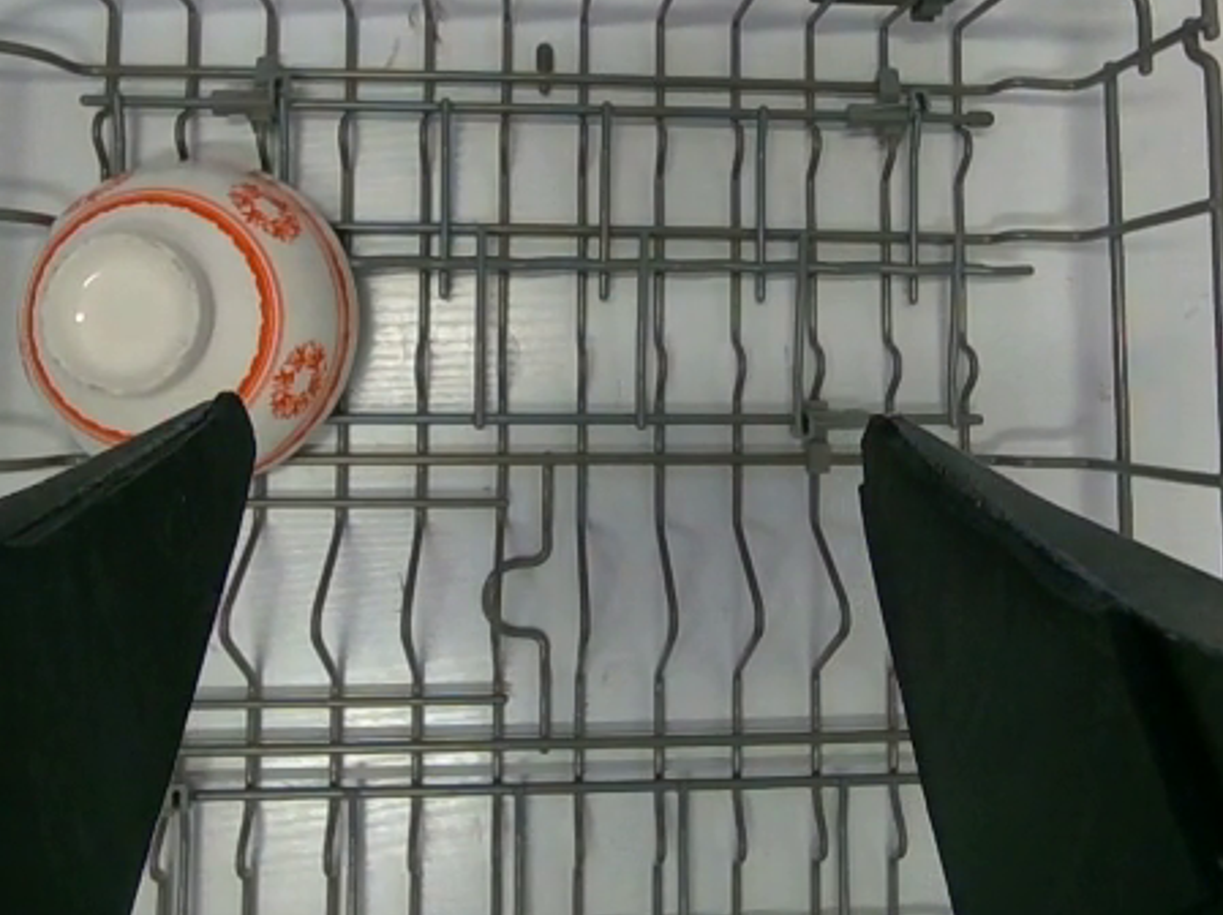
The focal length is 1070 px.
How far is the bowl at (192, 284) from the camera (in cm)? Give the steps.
Actual span ≈ 10.1 cm
Opposite edges: (29, 290), (358, 332)
Span in pixels = √((358 - 29)² + (332 - 290)²) = 332 px
Distance from the camera = focal length × actual span / span in pixels = 1070 × 10.1 / 332 = 32.6 cm
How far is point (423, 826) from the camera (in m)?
0.38
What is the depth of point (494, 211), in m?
0.40
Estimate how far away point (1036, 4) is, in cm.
42.2
